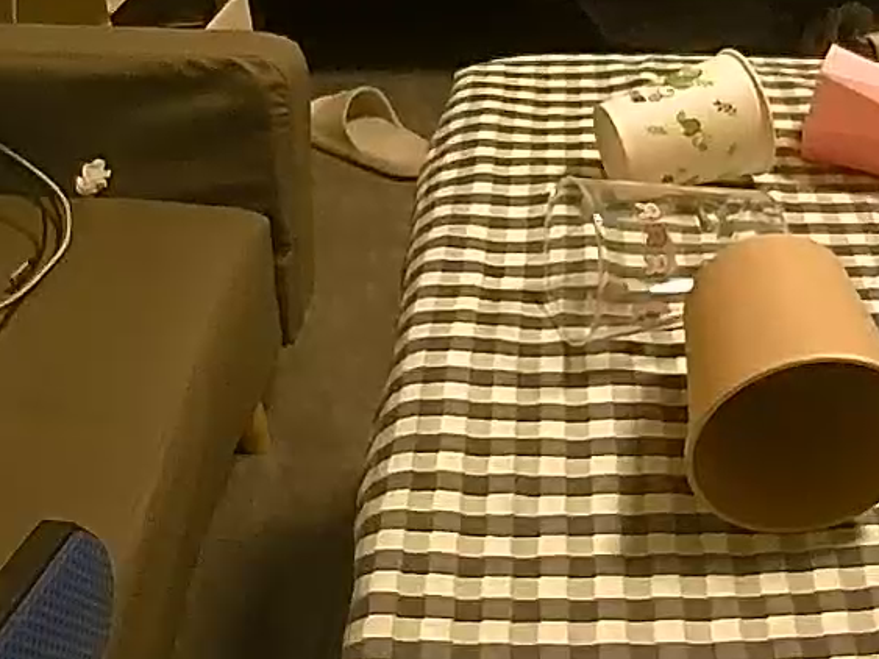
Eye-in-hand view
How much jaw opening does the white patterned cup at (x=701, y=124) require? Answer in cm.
Approx. 5.9 centimetres

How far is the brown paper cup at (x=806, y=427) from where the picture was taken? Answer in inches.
Approx. 14.4 inches

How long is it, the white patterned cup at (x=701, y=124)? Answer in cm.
Approx. 9.2 centimetres

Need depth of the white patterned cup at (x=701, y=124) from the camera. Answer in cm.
Approx. 48.3 centimetres

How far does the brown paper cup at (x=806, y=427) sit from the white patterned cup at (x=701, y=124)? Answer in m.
Approx. 0.181 metres

